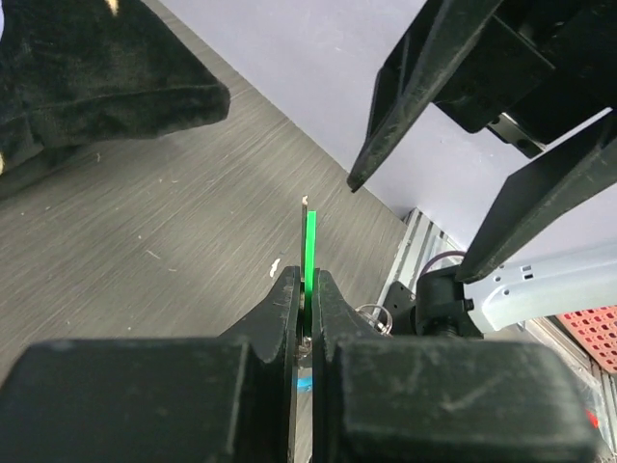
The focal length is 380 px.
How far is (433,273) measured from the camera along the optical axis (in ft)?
1.510

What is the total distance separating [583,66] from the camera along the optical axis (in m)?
0.150

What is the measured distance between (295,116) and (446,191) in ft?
1.067

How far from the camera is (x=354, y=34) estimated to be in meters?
0.614

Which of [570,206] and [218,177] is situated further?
[218,177]

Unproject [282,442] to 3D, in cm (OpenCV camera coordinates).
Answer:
(-0.5, 4.1, 7.4)

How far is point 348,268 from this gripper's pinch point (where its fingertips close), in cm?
42.5

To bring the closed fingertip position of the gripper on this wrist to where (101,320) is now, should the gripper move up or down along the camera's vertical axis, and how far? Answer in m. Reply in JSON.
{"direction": "down", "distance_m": 0.066}

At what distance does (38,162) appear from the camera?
1.103 feet

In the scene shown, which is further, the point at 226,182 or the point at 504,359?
the point at 226,182

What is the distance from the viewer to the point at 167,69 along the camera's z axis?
35.3cm

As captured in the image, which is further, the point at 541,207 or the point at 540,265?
the point at 540,265

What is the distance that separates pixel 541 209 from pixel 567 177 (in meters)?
0.015

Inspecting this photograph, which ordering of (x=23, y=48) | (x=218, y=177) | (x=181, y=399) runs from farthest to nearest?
(x=218, y=177) → (x=23, y=48) → (x=181, y=399)

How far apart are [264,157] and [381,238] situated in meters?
0.238

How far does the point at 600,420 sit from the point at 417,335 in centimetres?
55.1

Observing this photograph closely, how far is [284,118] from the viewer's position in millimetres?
682

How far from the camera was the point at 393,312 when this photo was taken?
21.84 inches

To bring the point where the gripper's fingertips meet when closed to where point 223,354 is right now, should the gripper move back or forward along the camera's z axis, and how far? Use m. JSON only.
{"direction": "back", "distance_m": 0.115}

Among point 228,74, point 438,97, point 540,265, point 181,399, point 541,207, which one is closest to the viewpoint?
point 181,399

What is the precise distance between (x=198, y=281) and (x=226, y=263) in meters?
0.043

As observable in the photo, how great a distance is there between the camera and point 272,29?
0.662 meters

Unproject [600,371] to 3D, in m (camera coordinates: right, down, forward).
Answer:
(0.630, 0.300, 0.809)

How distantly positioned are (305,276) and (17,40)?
281 millimetres

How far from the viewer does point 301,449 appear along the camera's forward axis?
0.392 meters

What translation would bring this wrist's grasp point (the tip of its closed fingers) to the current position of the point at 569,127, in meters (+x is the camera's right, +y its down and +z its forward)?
(0.125, -0.067, 0.027)

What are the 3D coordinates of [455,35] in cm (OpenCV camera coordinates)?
(5.3, -7.1, 13.5)
